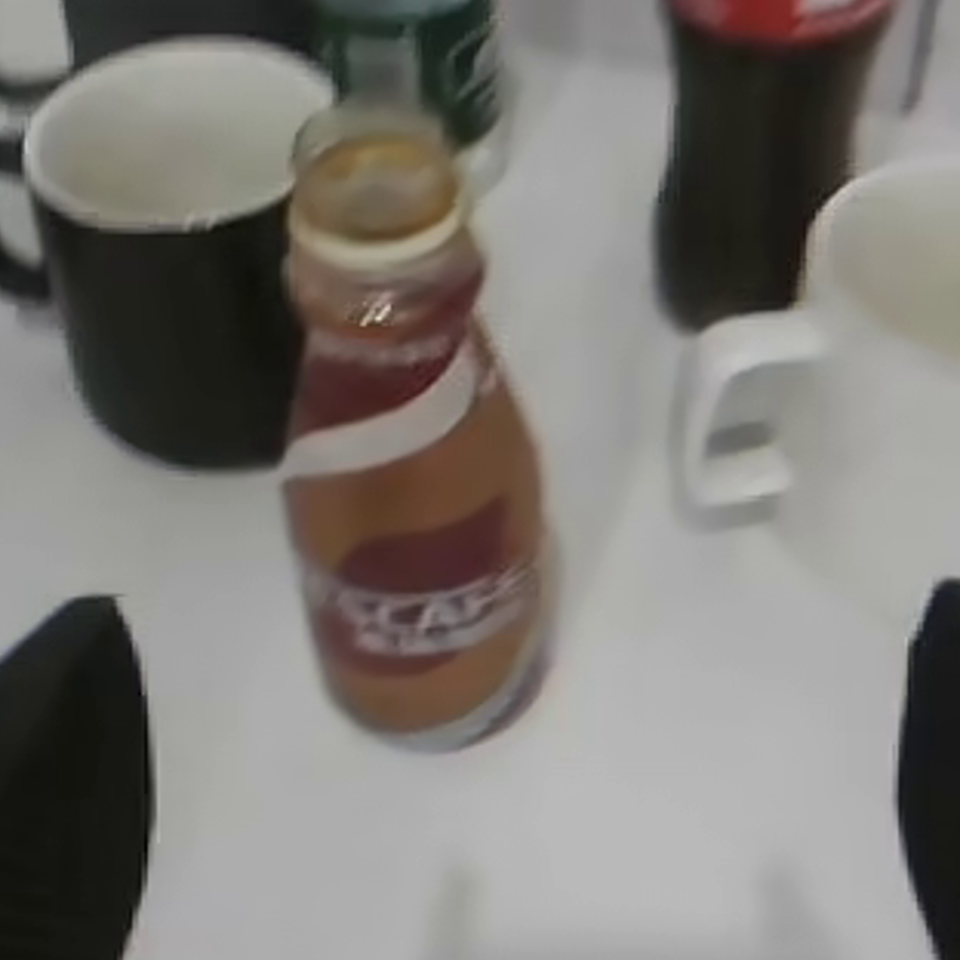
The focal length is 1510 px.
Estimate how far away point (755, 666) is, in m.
0.319
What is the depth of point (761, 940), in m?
0.280
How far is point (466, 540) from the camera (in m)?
0.265
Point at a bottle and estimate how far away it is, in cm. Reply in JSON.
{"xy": [407, 472], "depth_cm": 25.0}
